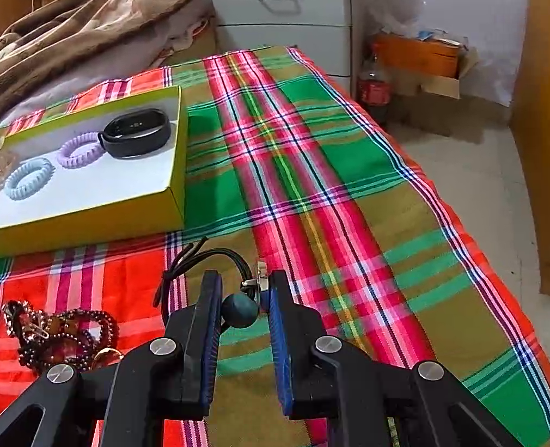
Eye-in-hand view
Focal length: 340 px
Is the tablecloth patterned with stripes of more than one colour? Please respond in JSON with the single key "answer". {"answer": "yes"}
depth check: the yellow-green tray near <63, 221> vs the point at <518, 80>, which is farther The point at <518, 80>
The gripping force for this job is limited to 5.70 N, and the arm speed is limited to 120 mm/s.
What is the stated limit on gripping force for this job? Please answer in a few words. 5.70 N
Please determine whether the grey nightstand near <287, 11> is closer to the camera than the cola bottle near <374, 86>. Yep
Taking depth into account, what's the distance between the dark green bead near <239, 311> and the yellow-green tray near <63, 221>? 13.2 centimeters
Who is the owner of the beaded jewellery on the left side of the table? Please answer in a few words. Cannot be determined from the photo.
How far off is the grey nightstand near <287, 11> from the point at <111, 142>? 70.4 centimeters
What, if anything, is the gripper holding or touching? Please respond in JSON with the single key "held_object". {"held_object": "black cord loop with a dark round bead"}
